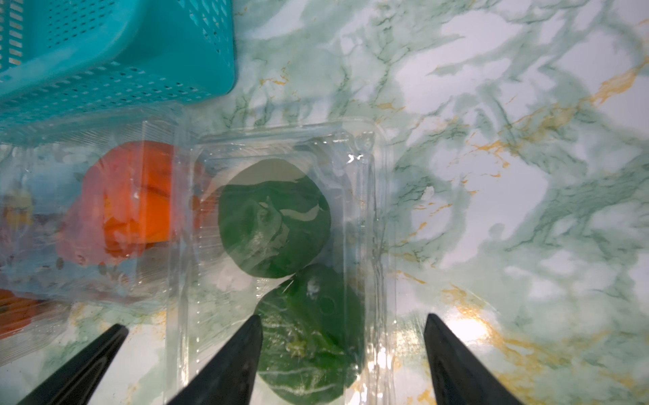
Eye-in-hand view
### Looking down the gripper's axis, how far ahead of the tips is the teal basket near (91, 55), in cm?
6.6 centimeters.

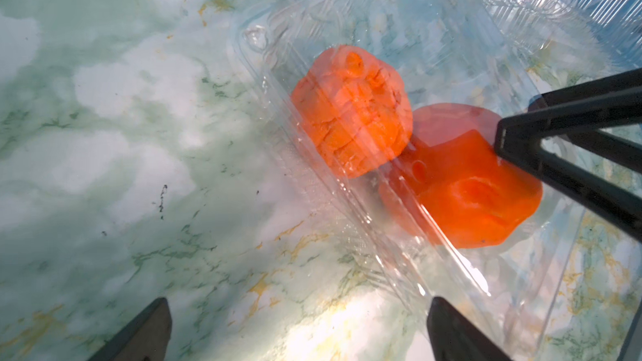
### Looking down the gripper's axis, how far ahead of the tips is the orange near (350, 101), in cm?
6.2 centimeters.

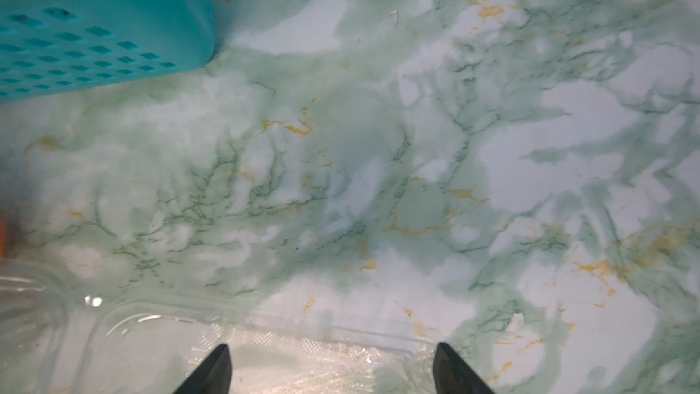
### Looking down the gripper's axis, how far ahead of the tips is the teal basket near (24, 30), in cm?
4.9 centimeters.

